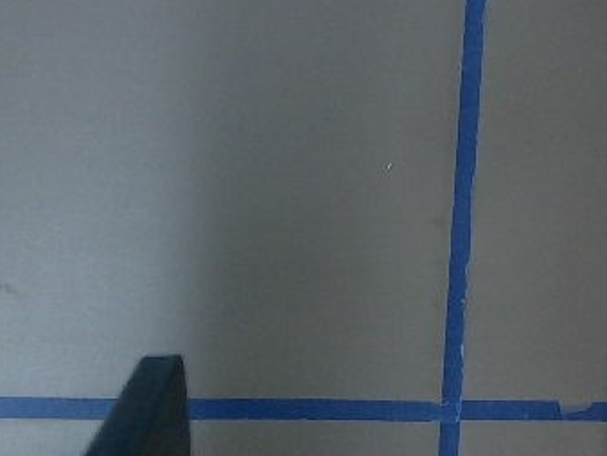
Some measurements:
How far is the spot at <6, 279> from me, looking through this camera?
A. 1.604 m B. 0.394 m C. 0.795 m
B.
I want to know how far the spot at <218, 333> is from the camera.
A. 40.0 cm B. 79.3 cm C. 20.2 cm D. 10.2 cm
A.
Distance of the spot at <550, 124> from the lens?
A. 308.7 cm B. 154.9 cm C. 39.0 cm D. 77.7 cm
C.
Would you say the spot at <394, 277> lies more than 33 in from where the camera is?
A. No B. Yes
A.
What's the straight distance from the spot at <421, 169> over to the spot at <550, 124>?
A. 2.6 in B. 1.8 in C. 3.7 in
A.
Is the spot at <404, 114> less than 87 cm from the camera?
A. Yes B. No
A.
